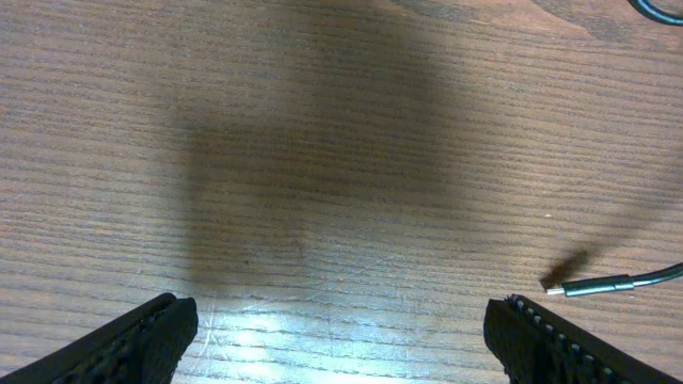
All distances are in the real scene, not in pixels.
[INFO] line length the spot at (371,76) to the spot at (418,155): 3.9 centimetres
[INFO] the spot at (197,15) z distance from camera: 14.0 centimetres
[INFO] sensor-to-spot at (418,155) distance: 15.1 centimetres
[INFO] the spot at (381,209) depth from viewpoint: 15.0 centimetres
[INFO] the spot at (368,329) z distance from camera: 15.0 centimetres
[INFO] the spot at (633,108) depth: 16.1 centimetres
